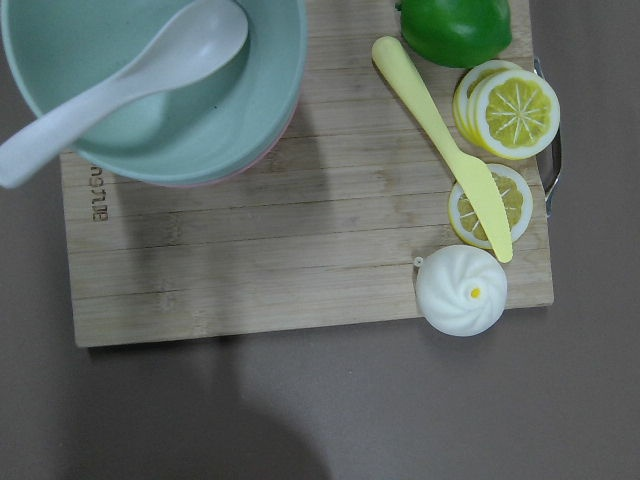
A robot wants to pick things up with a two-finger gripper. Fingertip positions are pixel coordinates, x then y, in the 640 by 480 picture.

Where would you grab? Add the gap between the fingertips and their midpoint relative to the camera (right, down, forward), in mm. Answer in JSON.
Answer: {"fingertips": [[437, 345], [475, 231]], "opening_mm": 81, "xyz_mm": [92, 34, 312]}

